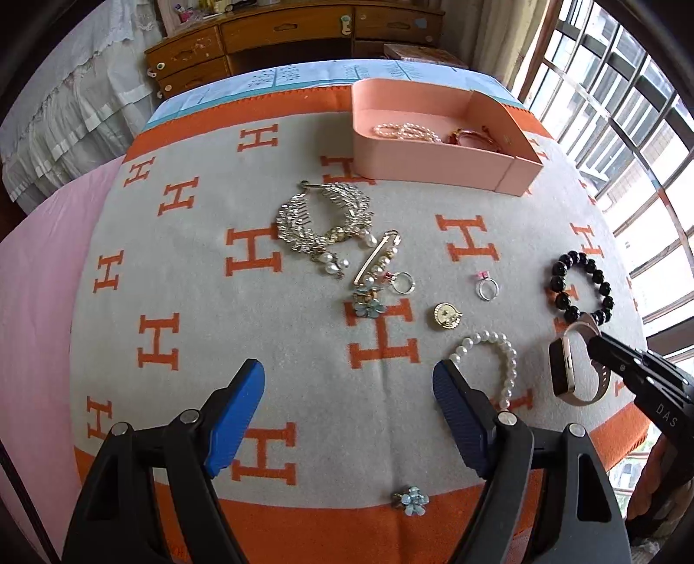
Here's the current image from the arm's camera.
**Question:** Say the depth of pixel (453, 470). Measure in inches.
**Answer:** 5 inches.

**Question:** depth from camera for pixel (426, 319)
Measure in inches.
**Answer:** 7 inches.

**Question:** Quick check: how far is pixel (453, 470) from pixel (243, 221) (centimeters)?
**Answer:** 25 centimeters.

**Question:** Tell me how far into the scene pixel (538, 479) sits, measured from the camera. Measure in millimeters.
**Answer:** 128 millimeters.

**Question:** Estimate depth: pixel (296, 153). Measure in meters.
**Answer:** 0.23 meters.

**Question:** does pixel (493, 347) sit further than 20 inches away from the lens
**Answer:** Nope.

